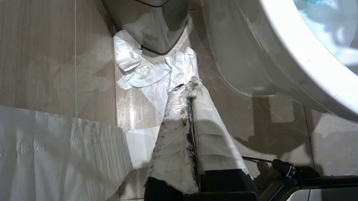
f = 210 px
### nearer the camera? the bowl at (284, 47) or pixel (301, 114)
the bowl at (284, 47)

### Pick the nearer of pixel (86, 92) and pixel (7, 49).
pixel (7, 49)

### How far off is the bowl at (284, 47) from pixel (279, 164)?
about 37.9 centimetres

